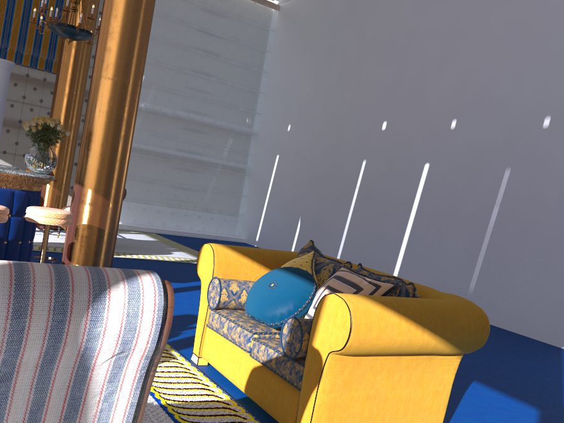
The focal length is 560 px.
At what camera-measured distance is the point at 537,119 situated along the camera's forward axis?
24.1 ft

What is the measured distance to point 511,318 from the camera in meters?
7.29

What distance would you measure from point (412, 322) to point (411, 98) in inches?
284

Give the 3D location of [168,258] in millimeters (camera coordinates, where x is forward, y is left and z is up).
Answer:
(8650, 1736, -723)

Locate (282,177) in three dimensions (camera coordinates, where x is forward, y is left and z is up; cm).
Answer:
(1237, -1, 75)

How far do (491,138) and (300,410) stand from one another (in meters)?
6.23

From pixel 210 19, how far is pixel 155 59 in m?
1.63

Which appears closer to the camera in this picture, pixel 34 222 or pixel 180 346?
pixel 180 346

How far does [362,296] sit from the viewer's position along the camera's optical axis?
2702 millimetres

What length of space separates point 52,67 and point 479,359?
9536 mm

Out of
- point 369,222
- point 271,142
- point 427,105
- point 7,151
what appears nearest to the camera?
point 427,105

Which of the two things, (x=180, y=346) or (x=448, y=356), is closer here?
(x=448, y=356)

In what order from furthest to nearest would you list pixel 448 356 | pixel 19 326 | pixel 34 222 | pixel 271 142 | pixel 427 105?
pixel 271 142 → pixel 427 105 → pixel 34 222 → pixel 448 356 → pixel 19 326

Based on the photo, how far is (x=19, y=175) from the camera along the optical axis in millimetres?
5087

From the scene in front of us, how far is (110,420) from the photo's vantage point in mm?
1464

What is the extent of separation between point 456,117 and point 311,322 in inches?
254

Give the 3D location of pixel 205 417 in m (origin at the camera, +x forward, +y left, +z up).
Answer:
(3.02, 0.41, -1.10)

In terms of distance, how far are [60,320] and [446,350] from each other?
218cm

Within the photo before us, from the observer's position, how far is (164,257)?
8638 mm

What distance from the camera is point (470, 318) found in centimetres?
297

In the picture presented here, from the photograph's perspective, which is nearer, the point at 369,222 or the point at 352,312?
the point at 352,312

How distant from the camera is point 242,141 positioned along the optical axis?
13342 mm

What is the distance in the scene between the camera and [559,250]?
6854 millimetres
